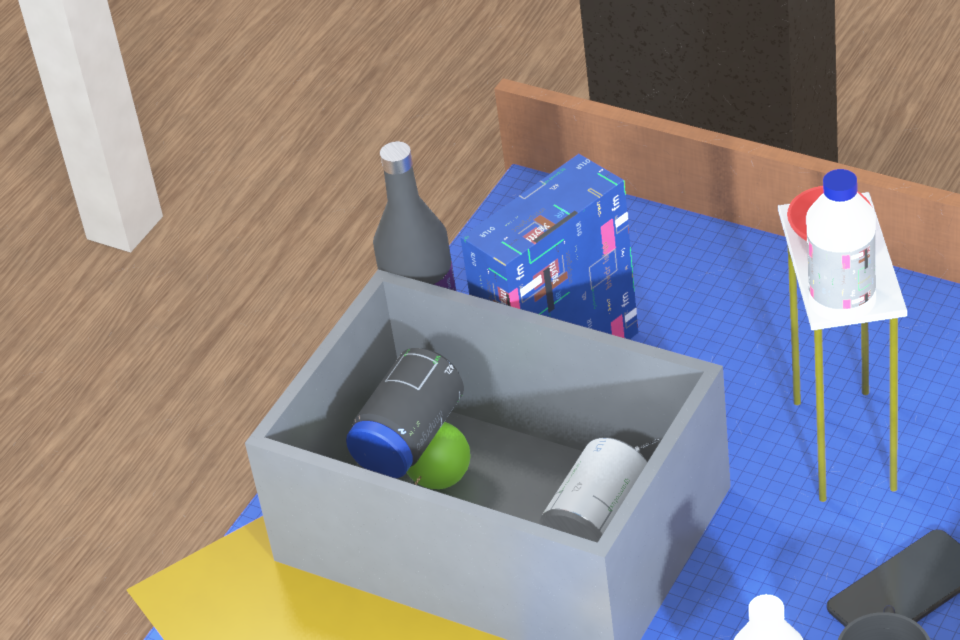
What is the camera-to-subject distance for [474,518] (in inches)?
92.90

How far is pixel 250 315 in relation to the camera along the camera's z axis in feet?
13.433

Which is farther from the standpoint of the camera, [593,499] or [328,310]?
[328,310]

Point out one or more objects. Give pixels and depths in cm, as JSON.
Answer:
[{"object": "box", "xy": [560, 251], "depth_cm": 258.6}, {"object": "jar", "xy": [405, 412], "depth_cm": 250.9}]

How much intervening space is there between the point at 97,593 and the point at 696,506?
4.720ft

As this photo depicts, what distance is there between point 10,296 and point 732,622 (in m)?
2.030

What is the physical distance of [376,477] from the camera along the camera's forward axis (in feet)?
7.893

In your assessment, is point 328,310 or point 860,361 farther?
point 328,310

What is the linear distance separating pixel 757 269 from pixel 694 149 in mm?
148

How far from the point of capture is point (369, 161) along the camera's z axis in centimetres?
433.9

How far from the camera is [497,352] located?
8.499 ft

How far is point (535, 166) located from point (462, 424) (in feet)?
1.347

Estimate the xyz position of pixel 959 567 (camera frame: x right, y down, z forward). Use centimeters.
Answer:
(45.6, 23.5, 246.1)

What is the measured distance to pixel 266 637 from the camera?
8.211 ft

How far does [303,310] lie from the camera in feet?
13.416

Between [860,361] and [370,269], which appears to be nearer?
[860,361]

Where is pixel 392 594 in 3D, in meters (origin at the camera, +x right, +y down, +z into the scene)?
(-0.085, 0.267, 2.511)

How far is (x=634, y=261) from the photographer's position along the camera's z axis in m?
2.835
